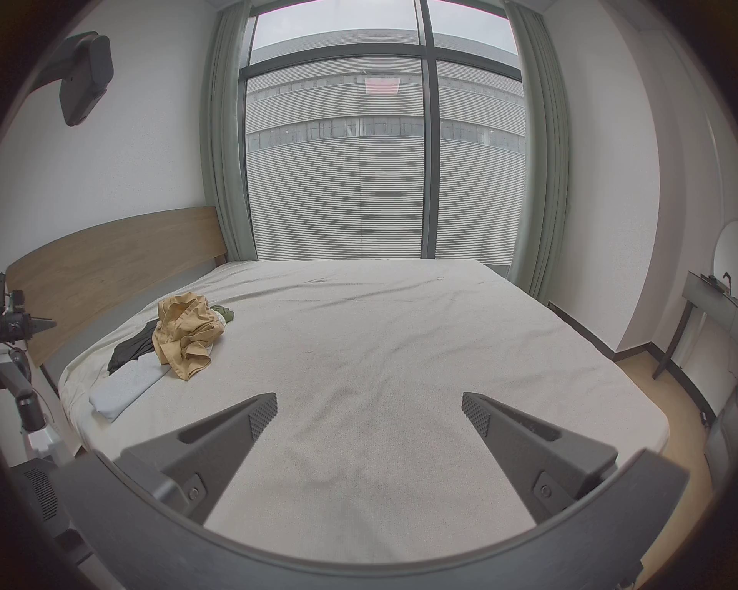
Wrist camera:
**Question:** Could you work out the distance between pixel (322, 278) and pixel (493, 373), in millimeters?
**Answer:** 858 mm

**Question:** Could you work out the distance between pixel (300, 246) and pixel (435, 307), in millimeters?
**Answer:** 1205 mm

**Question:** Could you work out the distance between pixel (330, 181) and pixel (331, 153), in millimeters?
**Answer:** 206 mm

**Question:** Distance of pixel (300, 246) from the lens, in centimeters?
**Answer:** 151.3 cm

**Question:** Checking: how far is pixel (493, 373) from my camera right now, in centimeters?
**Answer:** 39.7 cm

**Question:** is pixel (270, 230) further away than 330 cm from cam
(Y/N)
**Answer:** N

